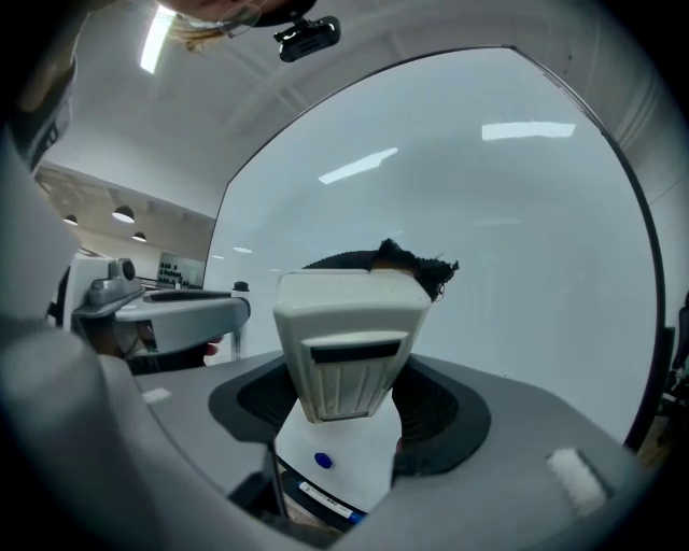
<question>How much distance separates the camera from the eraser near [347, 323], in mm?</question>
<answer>62 millimeters</answer>
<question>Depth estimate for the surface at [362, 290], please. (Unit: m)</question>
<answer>0.064 meters</answer>
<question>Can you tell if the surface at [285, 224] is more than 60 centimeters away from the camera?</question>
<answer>No</answer>
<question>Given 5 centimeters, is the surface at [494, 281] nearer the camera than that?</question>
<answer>No</answer>
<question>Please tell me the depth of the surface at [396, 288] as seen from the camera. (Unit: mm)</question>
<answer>65 millimeters</answer>
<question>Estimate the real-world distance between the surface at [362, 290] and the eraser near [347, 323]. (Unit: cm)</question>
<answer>1.4 centimeters</answer>
